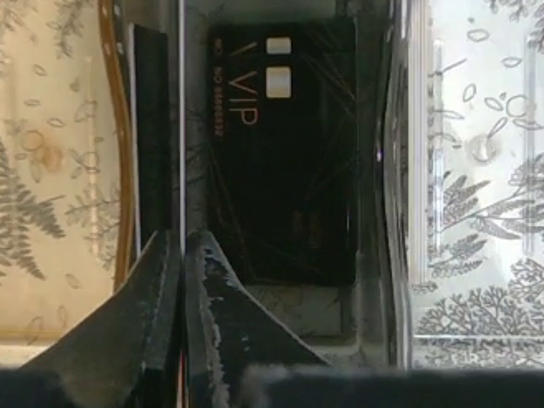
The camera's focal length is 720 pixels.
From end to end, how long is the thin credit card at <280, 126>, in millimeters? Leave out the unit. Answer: 97
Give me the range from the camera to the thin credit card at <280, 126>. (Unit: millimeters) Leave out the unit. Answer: 261
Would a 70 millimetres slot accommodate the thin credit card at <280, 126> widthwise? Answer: yes
